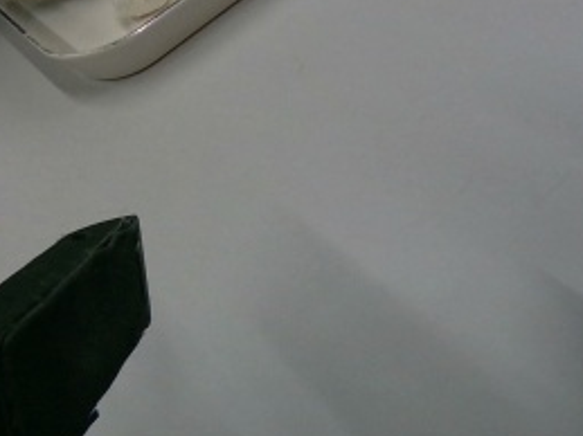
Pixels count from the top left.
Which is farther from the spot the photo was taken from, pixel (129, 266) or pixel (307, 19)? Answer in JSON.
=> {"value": "pixel (307, 19)"}
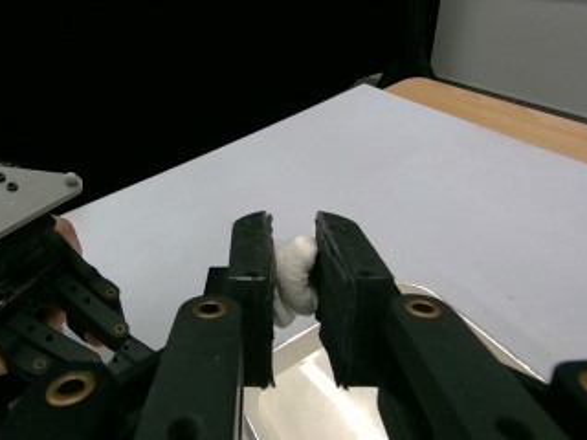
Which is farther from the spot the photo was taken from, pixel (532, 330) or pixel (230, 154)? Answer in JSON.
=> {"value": "pixel (230, 154)"}
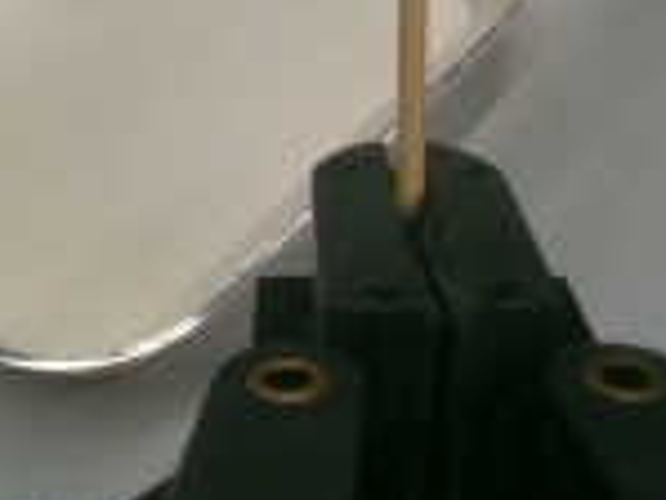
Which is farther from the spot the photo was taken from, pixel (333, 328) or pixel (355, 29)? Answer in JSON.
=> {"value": "pixel (355, 29)"}
